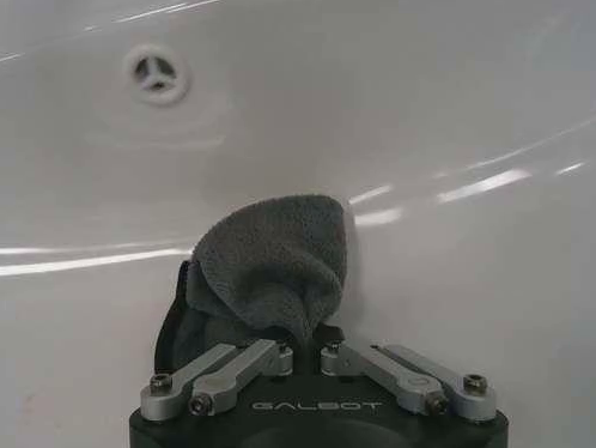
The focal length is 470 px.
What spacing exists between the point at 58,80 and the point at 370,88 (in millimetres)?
148

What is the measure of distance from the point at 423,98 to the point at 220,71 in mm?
94

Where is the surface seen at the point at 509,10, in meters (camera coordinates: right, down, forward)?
(0.086, -0.088, 0.193)

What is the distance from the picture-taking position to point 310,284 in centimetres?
18.4

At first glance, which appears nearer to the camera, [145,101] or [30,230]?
[145,101]

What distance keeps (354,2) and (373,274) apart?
0.124 metres

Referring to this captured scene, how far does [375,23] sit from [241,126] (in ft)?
0.252

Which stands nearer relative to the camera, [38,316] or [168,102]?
[168,102]

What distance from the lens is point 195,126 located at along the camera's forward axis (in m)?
0.228

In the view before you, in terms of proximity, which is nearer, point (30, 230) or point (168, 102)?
point (168, 102)

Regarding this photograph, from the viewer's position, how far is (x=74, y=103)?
0.223 meters

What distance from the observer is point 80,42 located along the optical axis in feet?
0.683

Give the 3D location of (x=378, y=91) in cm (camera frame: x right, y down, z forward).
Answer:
(3.7, -6.1, 21.7)

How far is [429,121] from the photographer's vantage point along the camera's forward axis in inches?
8.81

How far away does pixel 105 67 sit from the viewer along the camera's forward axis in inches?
8.35

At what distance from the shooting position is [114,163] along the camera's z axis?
242 millimetres

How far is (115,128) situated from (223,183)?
0.198ft

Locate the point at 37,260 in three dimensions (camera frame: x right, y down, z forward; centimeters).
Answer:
(-15.5, 2.2, 26.9)

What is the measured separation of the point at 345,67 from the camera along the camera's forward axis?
211mm

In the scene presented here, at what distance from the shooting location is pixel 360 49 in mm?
206

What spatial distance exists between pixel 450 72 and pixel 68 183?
0.666ft
